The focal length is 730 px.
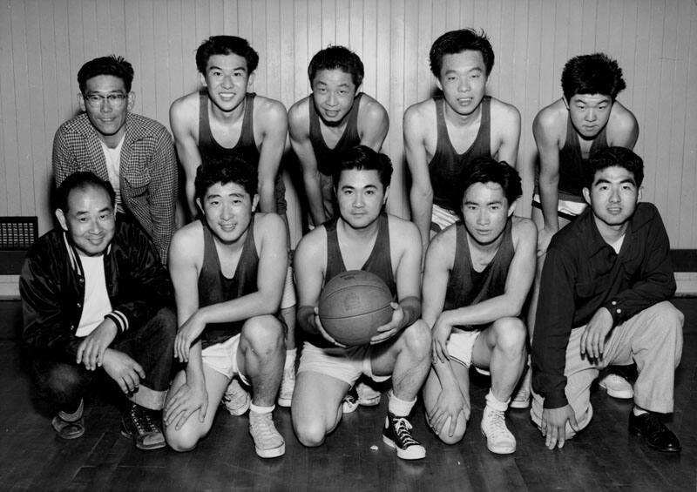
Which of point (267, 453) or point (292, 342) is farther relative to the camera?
point (292, 342)

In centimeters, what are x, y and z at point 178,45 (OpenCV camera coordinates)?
(-140, -165, 606)

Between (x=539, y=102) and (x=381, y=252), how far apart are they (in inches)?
133

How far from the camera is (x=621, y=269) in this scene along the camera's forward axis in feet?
11.4

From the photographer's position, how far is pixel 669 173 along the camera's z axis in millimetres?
6277

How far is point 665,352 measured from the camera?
3.32 m

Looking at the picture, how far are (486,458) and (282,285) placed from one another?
1.20 metres

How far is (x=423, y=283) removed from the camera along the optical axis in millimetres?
3490

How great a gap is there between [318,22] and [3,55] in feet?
8.55

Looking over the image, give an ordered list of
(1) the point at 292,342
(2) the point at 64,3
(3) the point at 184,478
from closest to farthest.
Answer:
(3) the point at 184,478
(1) the point at 292,342
(2) the point at 64,3

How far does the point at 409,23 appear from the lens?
6.04 m

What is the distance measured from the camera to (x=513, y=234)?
11.3 ft

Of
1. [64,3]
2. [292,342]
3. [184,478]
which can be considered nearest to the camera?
[184,478]

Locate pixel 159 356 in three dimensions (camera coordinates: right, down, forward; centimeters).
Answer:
(-89, 52, 347)

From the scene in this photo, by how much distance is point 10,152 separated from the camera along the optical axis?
20.2 feet

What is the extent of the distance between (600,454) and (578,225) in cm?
104

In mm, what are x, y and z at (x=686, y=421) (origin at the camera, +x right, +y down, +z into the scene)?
(1660, 859, 3602)

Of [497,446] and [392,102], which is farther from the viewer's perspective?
[392,102]

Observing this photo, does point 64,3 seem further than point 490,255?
Yes

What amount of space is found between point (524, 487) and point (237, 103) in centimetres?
250

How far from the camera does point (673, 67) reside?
6.13 metres

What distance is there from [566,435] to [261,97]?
2443mm

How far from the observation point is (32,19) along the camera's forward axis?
6.00 meters
